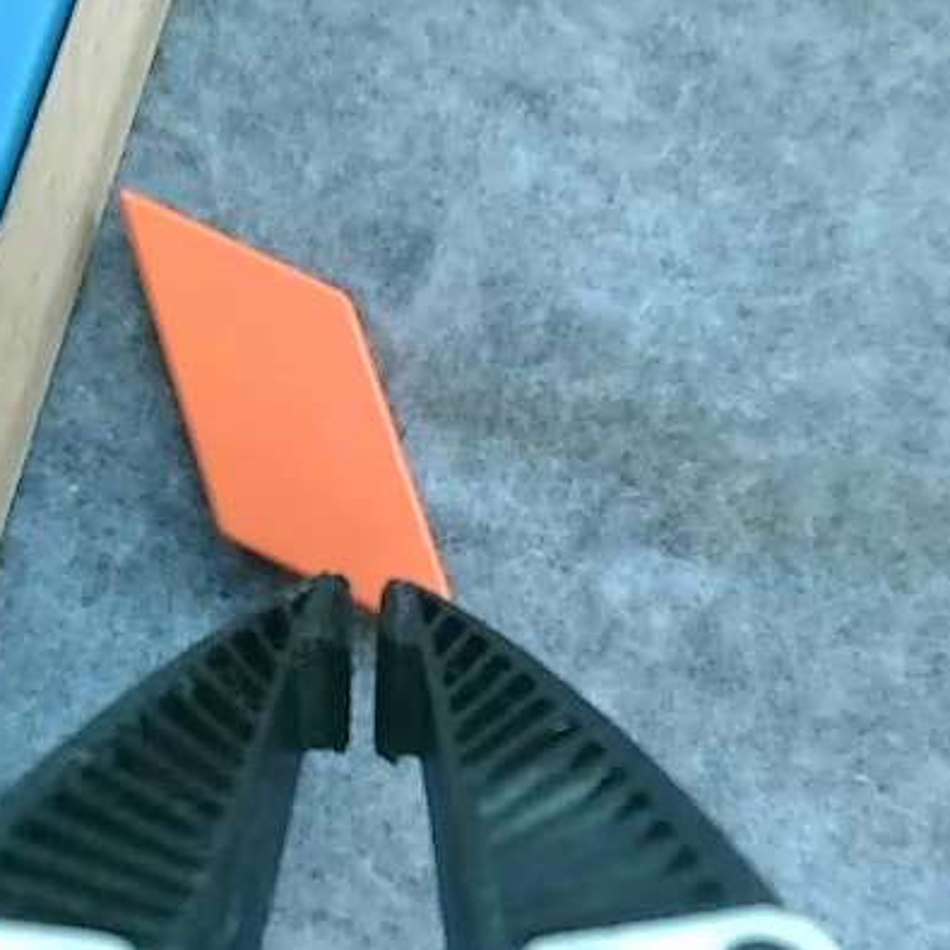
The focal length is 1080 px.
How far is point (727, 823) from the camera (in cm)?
14.3
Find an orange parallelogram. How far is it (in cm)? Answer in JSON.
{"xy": [282, 390], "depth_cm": 13.8}
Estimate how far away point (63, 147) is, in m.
0.147
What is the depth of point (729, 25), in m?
0.170
